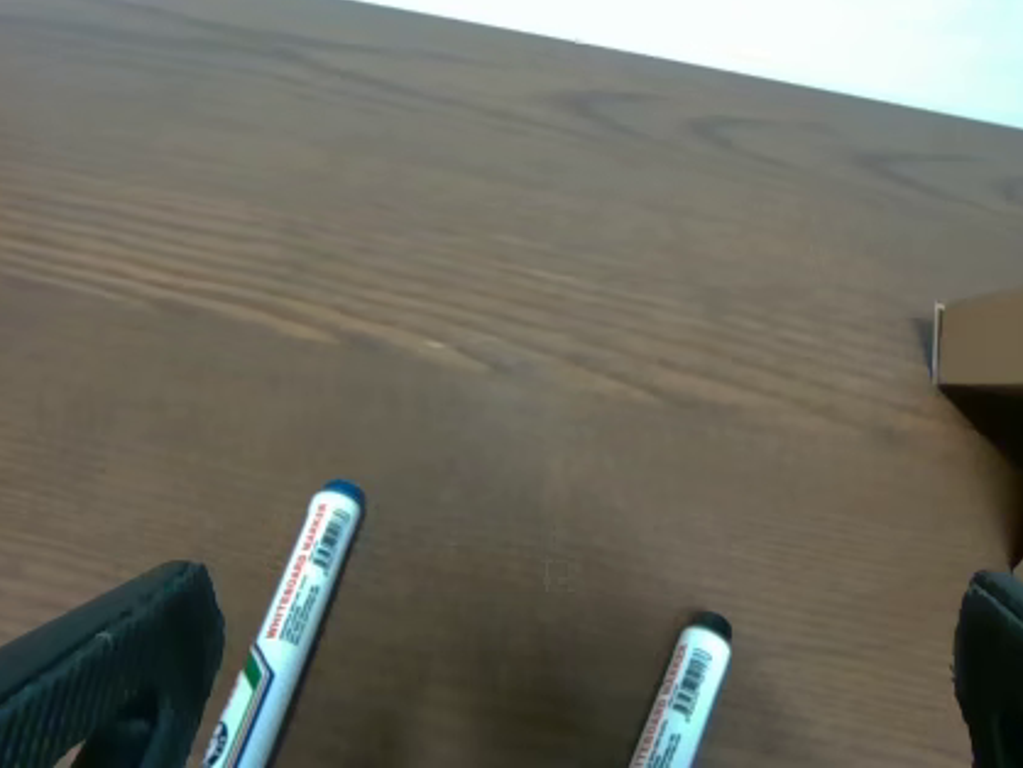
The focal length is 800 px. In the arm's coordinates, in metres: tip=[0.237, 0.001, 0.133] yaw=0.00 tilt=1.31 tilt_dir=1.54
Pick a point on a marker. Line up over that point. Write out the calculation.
Marker: at (316, 544)
Going straight down, the gripper lands: below the image
Gap right in the image: about -0.061 m
Gap up in the image: about 0.087 m
Image right, in the arm's axes = (cos(yaw), sin(yaw)) = (cos(0.00), sin(0.00)) = (1.000, 0.000)
Image up, in the arm's axes = (-sin(yaw), cos(yaw)) = (0.000, 1.000)
Move = gap right * image right + gap up * image up = -0.061 * (1.000, 0.000) + 0.087 * (0.000, 1.000) = (-0.061, 0.087) m
Goal = tip + move = (0.237, 0.001) + (-0.061, 0.087) = (0.176, 0.088) m
Distance to move = sqrt((-0.061)^2 + 0.087^2) = 0.106 m
Lined up to begin with (within 0.02 m)? 0.106 >= 0.02, so no
